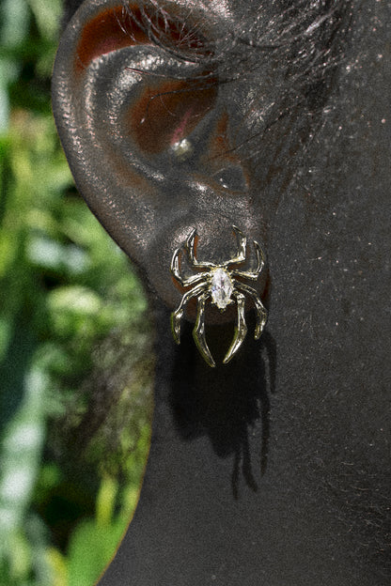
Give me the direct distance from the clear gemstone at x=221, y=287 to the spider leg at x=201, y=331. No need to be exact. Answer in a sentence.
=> The distance of the clear gemstone at x=221, y=287 from the spider leg at x=201, y=331 is about 1 centimeter.
